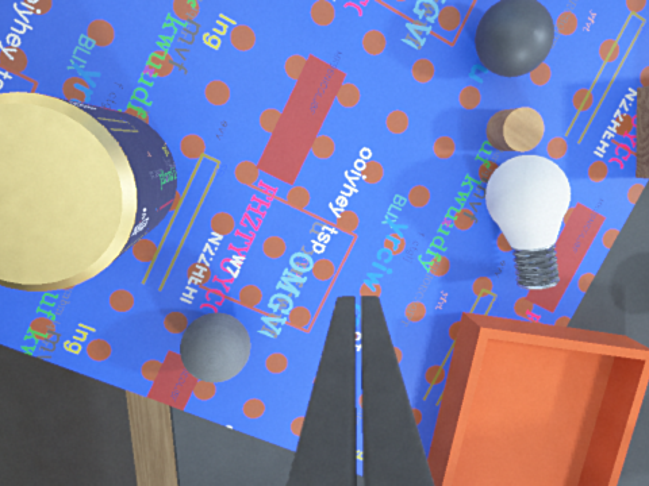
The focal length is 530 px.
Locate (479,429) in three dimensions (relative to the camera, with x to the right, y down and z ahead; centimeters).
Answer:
(10.6, 12.9, 36.0)

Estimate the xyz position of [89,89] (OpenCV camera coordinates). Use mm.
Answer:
(-128, -84, 294)

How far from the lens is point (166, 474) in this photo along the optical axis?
4.447ft

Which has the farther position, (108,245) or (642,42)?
(642,42)

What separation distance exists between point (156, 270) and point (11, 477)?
60.4cm

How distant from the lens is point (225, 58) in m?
0.30

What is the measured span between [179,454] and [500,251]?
0.24 meters

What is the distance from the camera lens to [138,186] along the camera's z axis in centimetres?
20.9

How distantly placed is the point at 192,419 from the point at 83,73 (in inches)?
8.40

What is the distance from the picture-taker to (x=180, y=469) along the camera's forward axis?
0.34 meters

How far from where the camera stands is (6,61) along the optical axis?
0.29 metres

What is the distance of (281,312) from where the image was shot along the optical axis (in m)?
0.33

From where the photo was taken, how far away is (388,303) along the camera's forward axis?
338 millimetres

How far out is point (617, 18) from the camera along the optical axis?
320 millimetres

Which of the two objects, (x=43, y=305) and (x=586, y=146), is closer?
(x=43, y=305)

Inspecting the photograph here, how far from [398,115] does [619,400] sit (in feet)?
0.80

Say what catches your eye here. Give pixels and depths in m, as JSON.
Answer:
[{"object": "cylinder", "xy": [515, 130], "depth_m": 0.302}, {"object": "can", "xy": [43, 188], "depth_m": 0.197}, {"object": "tray", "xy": [537, 405], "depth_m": 0.362}, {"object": "ball", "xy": [215, 347], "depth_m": 0.290}, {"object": "bulb", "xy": [530, 215], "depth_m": 0.291}]

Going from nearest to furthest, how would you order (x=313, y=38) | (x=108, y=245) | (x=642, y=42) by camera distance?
(x=108, y=245)
(x=313, y=38)
(x=642, y=42)
